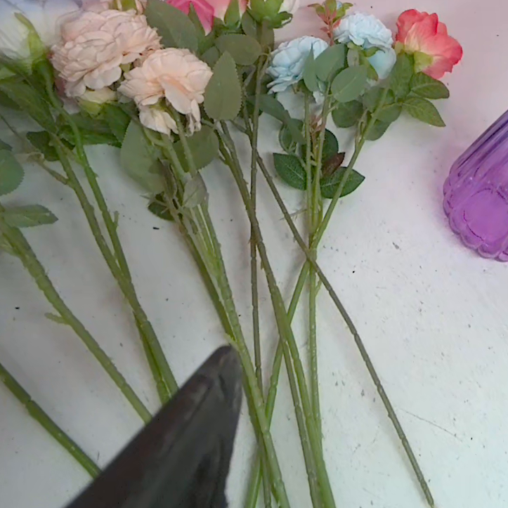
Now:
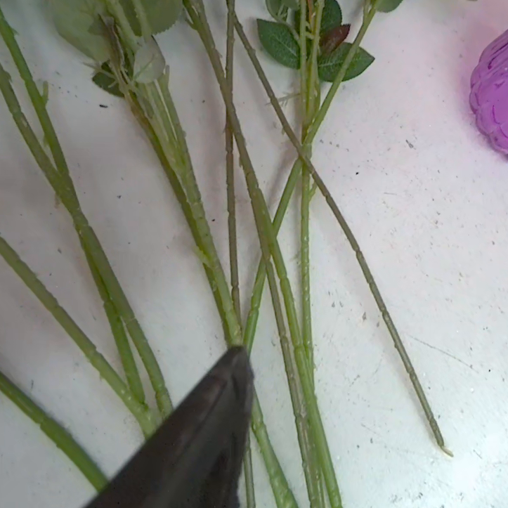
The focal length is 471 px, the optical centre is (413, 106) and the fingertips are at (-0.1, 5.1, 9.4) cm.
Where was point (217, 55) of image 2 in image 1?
[244, 182]
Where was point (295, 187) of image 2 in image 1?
[304, 285]
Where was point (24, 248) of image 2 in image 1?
[101, 339]
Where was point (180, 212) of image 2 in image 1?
[213, 309]
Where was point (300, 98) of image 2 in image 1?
[307, 213]
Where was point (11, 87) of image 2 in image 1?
[94, 216]
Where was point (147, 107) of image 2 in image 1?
[192, 225]
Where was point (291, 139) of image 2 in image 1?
[301, 246]
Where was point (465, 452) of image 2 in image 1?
out of view
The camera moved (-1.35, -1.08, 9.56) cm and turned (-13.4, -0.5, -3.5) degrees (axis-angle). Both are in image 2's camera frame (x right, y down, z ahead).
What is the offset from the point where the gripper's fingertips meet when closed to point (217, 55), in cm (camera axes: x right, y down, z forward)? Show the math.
Same point in image 1: (244, 182)
Lens distortion: small
With the camera's turn undone = (244, 182) rotated by (13.4, 0.5, 3.5) degrees = (249, 61)
Disparity in x = 249 − 217 = 32 px
Pixels from centre = 249 − 413 = -164 px
Depth = (focal length × move right − pixels from centre × move ahead) / disparity = (471 × (-1.35) − (-164) × 9.56) / 32 = (-635.85 − (-1567.84)) / 32 = 931.99 / 32 = 29.1 cm
Right of the camera ≈ -12.2 cm
Down from the camera ≈ -3.0 cm
From the fingertips = (right, down, depth) − fingertips = (-12.2, -3.0, 29.1) − (-0.1, 5.1, 9.4) = (-12.1, -8.1, 19.7) cm
Between the fingers? no
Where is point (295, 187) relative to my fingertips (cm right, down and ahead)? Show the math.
Same point in image 1: (304, 285)
Lens distortion: small, but non-square pixels can throw off triangulation
Depth ≈ 29.3 cm
Right of the camera ≈ -7.4 cm
Down from the camera ≈ 4.7 cm
From the fingertips = (right, down, depth) − fingertips = (-7.4, 4.7, 29.3) − (-0.1, 5.1, 9.4) = (-7.3, -0.4, 19.9) cm
Between the fingers? no
